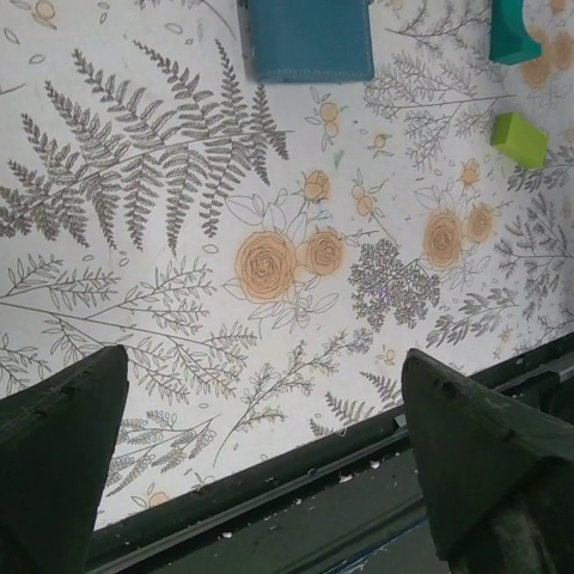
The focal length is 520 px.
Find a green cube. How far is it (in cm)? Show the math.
Pixel: (517, 138)
Endpoints: (509, 156), (531, 125)
Span in pixels = sqrt((531 - 509)**2 + (156 - 125)**2) = 38 px
Actual span ~ 3.0 cm
Depth = focal length * actual span / span in pixels = 520 * 3.0 / 38 = 41.1 cm
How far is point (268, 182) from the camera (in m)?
0.28
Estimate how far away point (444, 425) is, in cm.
11.1
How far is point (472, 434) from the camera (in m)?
0.10
